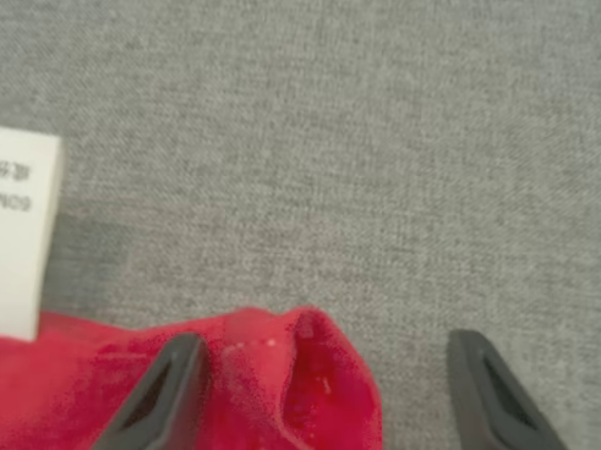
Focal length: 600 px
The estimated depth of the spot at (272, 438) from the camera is 9 centimeters.
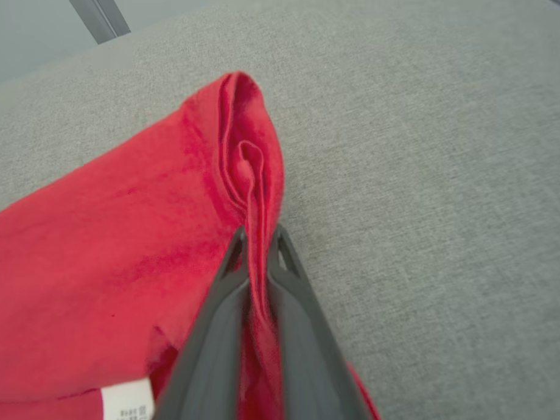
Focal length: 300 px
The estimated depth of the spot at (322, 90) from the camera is 20 centimeters.
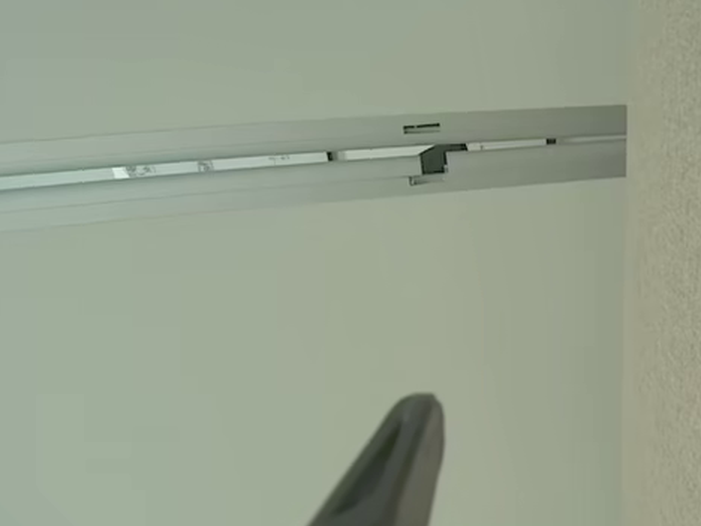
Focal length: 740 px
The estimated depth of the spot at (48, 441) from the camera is 82 centimeters.
